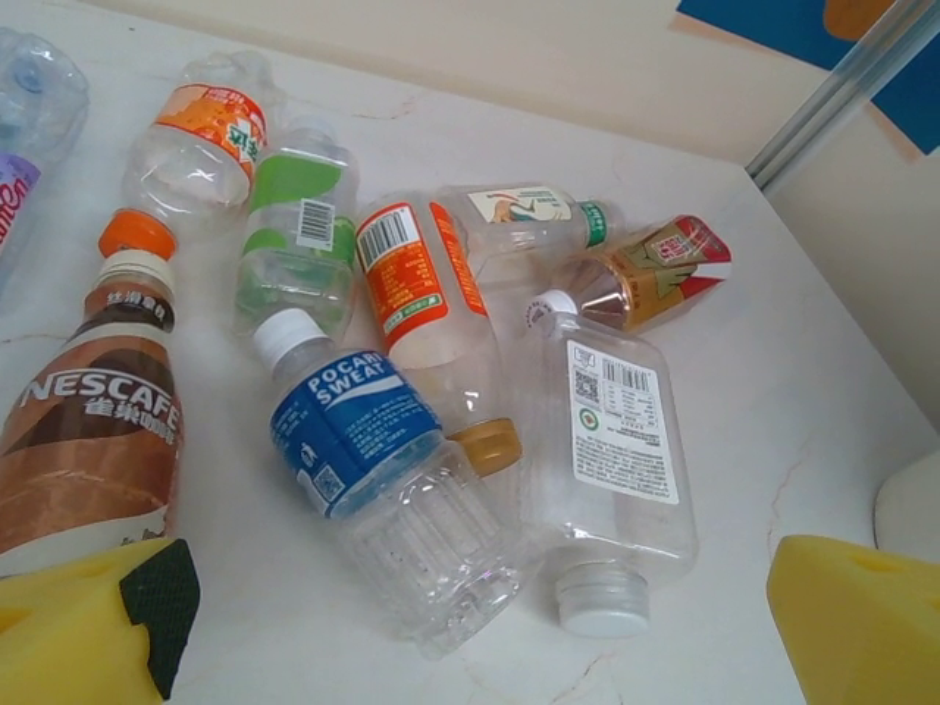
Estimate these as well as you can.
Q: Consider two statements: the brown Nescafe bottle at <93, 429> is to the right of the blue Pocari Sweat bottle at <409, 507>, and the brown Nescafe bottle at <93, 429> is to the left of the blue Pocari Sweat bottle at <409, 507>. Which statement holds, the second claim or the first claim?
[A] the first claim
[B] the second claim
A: B
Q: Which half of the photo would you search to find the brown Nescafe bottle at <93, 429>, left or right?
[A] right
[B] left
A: B
